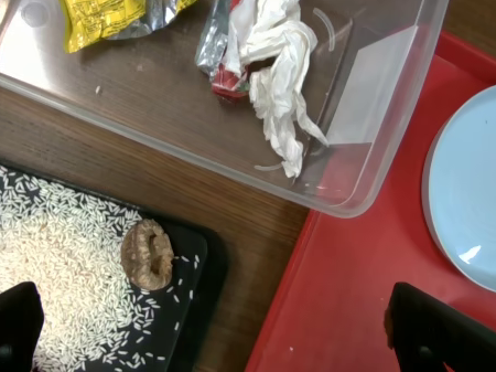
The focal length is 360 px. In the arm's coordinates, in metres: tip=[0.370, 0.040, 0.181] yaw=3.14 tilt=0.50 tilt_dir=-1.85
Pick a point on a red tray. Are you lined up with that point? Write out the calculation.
Red tray: at (357, 254)
Spot straight below the gripper: (181, 222)
Error right in the picture ~ 0.151 m
Error up in the picture ~ -0.030 m
Picture right, in the arm's axes = (cos(yaw), sin(yaw)) = (cos(3.14), sin(3.14)) = (-1.000, 0.002)
Picture up, in the arm's axes = (-sin(yaw), cos(yaw)) = (-0.002, -1.000)
Move = error right * picture right + error up * picture up = 0.151 * (-1.000, 0.002) + (-0.030) * (-0.002, -1.000) = (-0.151, 0.030) m
Target = tip + move = (0.370, 0.040) + (-0.151, 0.030) = (0.219, 0.070) m
Length of the move = sqrt((-0.151)**2 + 0.030**2) = 0.154 m
Lined up (within 0.02 m)? 0.154 >= 0.02, so no
